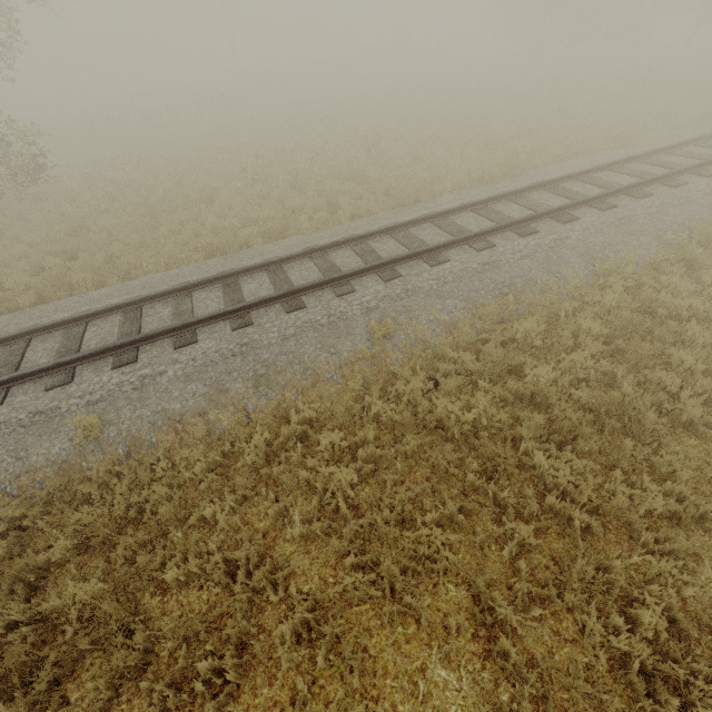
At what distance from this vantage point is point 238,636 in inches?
150

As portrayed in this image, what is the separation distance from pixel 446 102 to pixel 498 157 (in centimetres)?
1110

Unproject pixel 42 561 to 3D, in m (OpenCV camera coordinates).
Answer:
(-3.99, 2.61, 4.54)

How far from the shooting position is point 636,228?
8.35 meters

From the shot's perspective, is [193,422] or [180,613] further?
[193,422]

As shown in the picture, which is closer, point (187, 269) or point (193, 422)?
point (193, 422)

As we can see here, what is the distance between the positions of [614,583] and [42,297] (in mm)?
13961

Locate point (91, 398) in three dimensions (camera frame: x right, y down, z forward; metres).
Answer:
(-4.48, 0.73, 6.04)

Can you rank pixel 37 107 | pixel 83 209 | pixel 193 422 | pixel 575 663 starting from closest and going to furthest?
pixel 575 663
pixel 193 422
pixel 83 209
pixel 37 107

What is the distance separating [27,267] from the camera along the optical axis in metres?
10.9

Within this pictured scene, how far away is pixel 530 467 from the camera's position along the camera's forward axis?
4.95 meters

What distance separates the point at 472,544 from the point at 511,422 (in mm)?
1898

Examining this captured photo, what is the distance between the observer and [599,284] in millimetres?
7402

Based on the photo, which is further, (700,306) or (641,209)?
(641,209)

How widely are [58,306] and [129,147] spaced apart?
1941 cm

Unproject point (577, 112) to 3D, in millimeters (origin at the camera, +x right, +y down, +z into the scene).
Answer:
(10335, -11320, 16578)

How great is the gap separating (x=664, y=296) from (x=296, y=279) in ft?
23.7

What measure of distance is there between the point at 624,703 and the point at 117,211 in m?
17.8

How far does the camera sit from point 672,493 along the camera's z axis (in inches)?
171

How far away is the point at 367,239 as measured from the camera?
29.3 ft

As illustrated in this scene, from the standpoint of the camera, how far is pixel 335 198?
12430 mm

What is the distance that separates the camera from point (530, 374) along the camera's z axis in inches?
224

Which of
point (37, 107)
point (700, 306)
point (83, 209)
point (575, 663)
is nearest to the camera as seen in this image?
point (575, 663)
